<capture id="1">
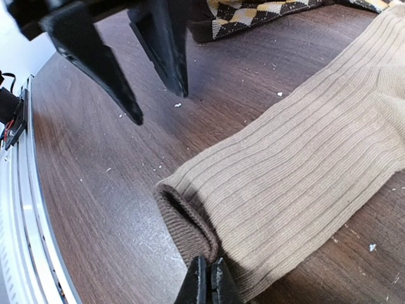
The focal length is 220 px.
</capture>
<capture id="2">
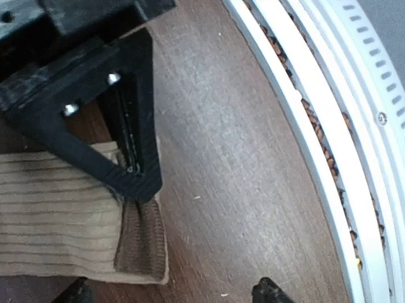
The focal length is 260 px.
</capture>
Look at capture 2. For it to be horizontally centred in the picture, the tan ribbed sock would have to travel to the right.
